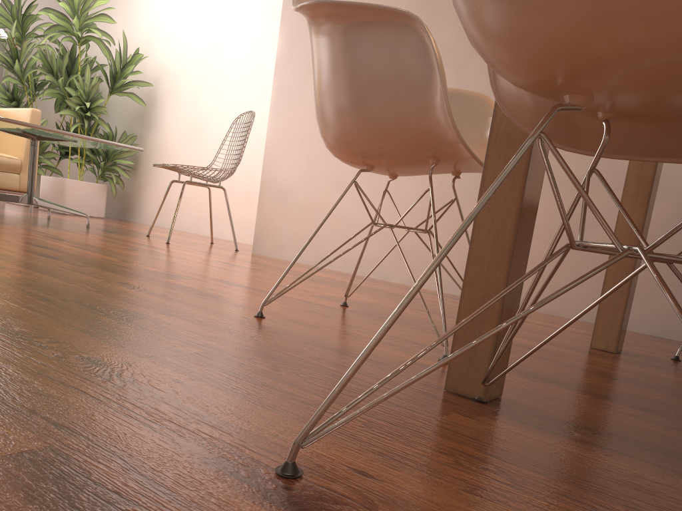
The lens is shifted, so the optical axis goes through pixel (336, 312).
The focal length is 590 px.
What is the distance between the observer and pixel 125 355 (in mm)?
940

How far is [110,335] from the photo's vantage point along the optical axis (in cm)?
106

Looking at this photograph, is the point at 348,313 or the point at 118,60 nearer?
the point at 348,313

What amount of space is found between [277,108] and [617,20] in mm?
3318

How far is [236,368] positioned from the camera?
96cm

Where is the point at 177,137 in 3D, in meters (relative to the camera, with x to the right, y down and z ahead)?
(-1.42, -1.56, 5.24)

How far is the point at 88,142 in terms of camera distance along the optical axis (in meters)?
3.68

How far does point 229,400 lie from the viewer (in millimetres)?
792

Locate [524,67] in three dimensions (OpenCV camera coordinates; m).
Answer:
(0.17, -0.22, 0.53)

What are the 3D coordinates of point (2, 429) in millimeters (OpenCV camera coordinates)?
(-341, 119, 600)

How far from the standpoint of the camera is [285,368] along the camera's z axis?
3.29 feet

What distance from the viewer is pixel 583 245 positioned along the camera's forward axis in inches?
24.8

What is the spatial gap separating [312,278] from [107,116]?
4.30m

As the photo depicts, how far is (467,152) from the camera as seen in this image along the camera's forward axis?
1243mm

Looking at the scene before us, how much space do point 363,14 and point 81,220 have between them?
393 centimetres

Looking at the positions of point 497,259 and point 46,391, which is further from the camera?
point 497,259

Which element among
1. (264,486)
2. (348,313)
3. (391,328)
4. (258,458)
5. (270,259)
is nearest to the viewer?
(264,486)

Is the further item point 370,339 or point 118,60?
point 118,60

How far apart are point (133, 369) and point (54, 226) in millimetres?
3063

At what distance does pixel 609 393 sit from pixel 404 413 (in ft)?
1.83

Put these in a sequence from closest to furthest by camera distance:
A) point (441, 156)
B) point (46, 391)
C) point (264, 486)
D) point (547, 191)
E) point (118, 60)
point (264, 486), point (46, 391), point (441, 156), point (547, 191), point (118, 60)

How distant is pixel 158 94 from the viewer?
212 inches

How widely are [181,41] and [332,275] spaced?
134 inches
